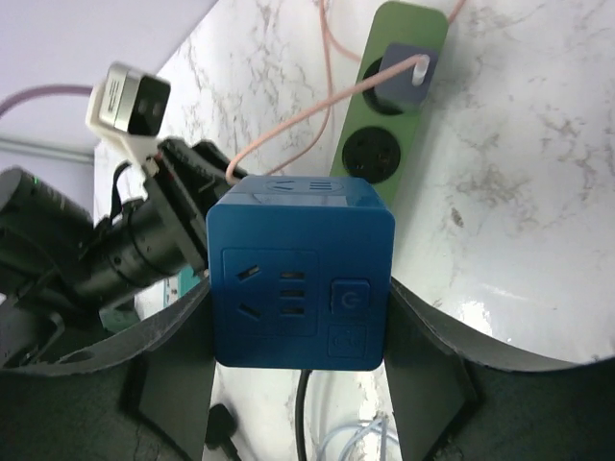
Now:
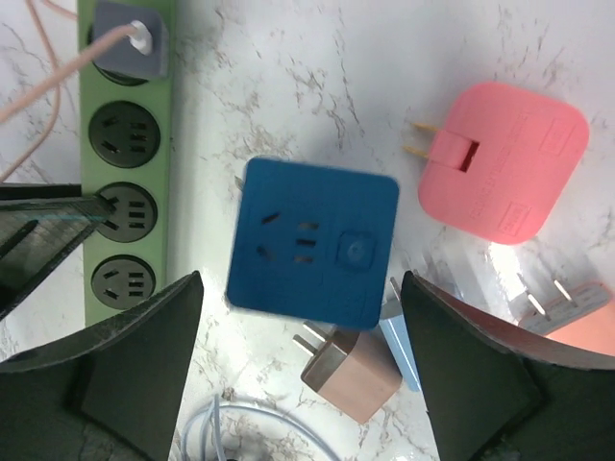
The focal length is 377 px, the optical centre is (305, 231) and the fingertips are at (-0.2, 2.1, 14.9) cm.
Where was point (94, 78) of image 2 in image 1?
[360, 106]
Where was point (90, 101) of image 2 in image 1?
[351, 124]
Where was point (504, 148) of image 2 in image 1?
out of view
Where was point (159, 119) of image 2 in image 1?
[402, 146]
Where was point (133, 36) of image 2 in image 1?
[417, 67]
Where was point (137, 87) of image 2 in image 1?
[392, 117]
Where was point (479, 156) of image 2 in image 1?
out of view
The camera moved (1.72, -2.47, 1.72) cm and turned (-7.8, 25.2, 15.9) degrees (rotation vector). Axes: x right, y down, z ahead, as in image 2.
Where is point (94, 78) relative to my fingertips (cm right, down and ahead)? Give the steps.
Match in image 1: (360, 106)
Lens distortion: small
Corrected for the turn = (360, 106) rotated by (7.8, -25.2, -15.9) degrees = (141, 50)
Parallax in x = 141 − 94 = 47 px
Pixels from centre = 141 − 305 = -164 px
Depth = (focal length × move right − pixels from centre × move ahead) ÷ parallax = (377 × 1.72 − (-164) × 1.72) ÷ 47 = (648.44 − (-282.08)) ÷ 47 = 930.52 ÷ 47 = 19.8 cm
Right of the camera ≈ -11.2 cm
Down from the camera ≈ -8.2 cm
From the fingertips = (right, down, depth) − fingertips = (-11.2, -8.2, 19.8) − (-0.2, 2.1, 14.9) = (-11.0, -10.3, 4.9) cm
Is that point where the fingertips would close? no
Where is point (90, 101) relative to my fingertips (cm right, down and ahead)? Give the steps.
Match in image 1: (351, 124)
Lens distortion: small
Corrected for the turn = (351, 124) rotated by (7.8, -25.2, -15.9) degrees = (137, 72)
Parallax in x = 137 − 90 = 47 px
Pixels from centre = 137 − 305 = -168 px
Depth = (focal length × move right − pixels from centre × move ahead) ÷ parallax = (377 × 1.72 − (-168) × 1.72) ÷ 47 = (648.44 − (-288.96)) ÷ 47 = 937.4 ÷ 47 = 19.9 cm
Right of the camera ≈ -11.5 cm
Down from the camera ≈ -7.0 cm
From the fingertips = (right, down, depth) − fingertips = (-11.5, -7.0, 19.9) − (-0.2, 2.1, 14.9) = (-11.3, -9.1, 5.0) cm
Is that point where the fingertips would close? no
